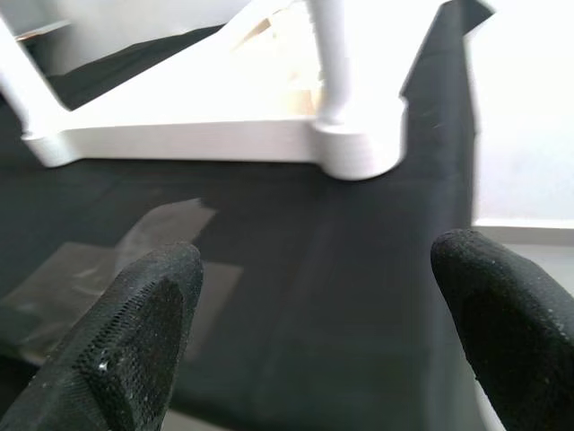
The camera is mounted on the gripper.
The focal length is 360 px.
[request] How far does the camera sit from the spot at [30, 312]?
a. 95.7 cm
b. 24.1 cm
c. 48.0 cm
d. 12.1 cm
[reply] b
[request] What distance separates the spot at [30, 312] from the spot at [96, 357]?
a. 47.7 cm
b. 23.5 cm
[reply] b
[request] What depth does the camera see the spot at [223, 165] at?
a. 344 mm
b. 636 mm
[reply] a
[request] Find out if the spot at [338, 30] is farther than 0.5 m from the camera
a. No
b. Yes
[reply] a
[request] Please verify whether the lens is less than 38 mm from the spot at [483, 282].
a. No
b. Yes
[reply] a
